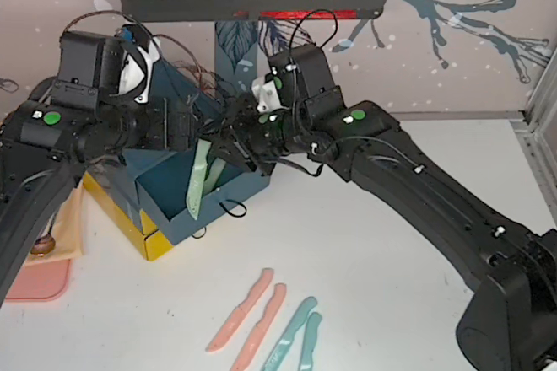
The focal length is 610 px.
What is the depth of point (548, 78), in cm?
120.4
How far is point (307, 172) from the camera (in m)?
0.744
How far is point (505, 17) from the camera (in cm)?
113.1
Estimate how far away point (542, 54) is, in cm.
120.0
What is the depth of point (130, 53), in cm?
64.5
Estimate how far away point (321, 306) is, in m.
0.970
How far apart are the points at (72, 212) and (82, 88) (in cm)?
48.8
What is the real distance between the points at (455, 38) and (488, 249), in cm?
73.9
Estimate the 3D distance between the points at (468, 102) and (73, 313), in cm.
87.8
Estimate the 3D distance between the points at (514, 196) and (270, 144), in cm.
60.0
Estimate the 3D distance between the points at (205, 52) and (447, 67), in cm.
48.4
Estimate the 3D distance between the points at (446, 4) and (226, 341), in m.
0.715
